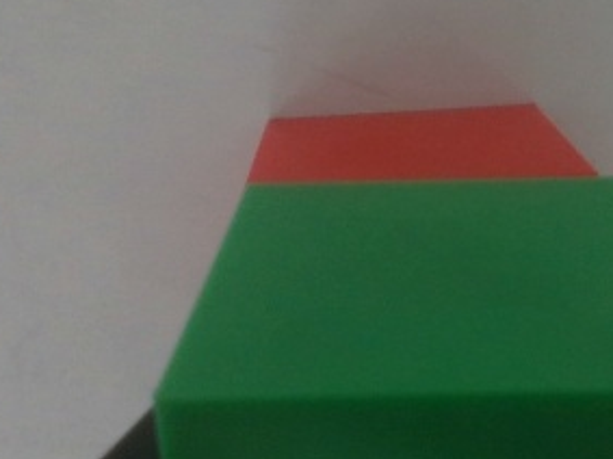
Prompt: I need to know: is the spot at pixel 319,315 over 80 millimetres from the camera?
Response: Yes.

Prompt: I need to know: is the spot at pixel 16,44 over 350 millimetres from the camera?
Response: No.

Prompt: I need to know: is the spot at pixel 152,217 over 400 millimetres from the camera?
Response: No.

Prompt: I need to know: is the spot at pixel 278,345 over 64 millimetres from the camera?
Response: Yes.

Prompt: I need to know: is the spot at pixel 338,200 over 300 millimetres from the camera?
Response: No.

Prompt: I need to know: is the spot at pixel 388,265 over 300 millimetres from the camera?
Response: No.

